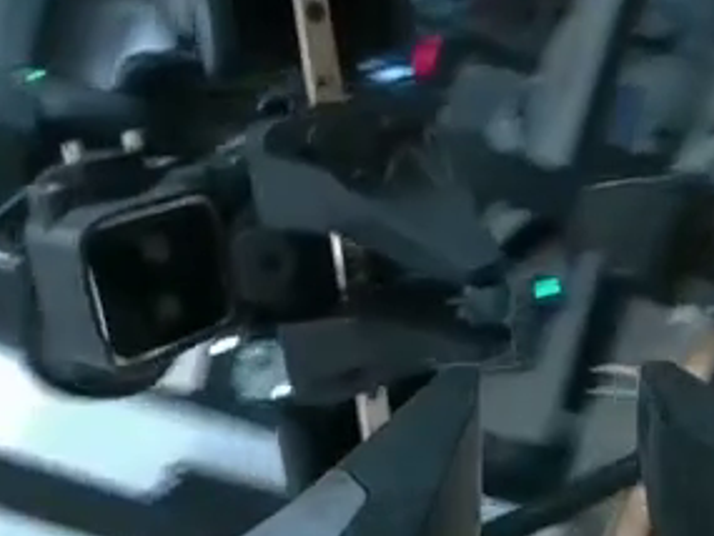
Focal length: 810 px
Input: Find the depth of point (x=88, y=231). Use cm.
Output: 25.7
Input: Tell me the distance from the camera to point (x=592, y=13). Use cm.
Output: 117.7
Input: Estimate the distance between the camera and point (x=164, y=336). Use cm.
Output: 26.9
Input: Work out how far point (x=21, y=144) is from the camera's viewpoint. Use cm.
Output: 30.8
Input: Which is closer: point (x=582, y=514), point (x=582, y=402)?
Output: point (x=582, y=514)
